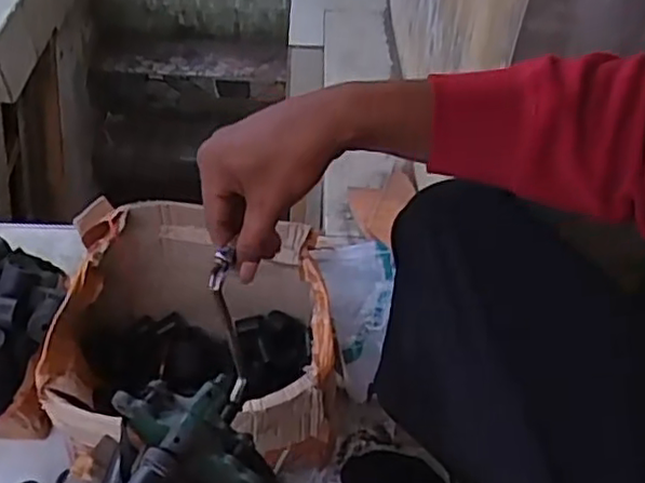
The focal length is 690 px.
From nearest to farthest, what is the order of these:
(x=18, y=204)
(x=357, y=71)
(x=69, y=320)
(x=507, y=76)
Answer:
(x=507, y=76), (x=69, y=320), (x=357, y=71), (x=18, y=204)

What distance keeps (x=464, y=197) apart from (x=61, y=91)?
1793 millimetres

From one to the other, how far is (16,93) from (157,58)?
28.30 inches

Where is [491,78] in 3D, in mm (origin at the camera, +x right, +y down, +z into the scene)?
(114, -111, 471)

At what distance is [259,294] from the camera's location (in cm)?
101.8

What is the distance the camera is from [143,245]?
0.990m

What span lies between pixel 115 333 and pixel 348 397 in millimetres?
361

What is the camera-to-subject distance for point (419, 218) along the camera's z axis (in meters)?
0.645

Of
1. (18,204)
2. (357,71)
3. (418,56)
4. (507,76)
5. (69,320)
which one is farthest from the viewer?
(18,204)

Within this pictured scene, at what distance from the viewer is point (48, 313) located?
36.35 inches

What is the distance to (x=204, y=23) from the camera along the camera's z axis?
247.4 centimetres

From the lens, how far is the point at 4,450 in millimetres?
996

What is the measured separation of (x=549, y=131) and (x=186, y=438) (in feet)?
1.081

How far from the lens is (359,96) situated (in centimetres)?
45.6

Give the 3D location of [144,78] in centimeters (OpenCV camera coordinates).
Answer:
(-62.5, -57.2, 237.3)

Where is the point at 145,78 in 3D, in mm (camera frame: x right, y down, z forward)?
(-622, -573, 2375)

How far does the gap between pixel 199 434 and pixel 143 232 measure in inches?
20.69

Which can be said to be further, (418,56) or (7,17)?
(7,17)

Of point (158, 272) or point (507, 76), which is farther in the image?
point (158, 272)

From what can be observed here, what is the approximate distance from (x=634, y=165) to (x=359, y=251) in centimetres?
58.2

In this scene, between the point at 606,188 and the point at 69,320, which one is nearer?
the point at 606,188

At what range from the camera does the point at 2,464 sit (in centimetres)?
99.3

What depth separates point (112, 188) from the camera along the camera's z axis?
2362 millimetres
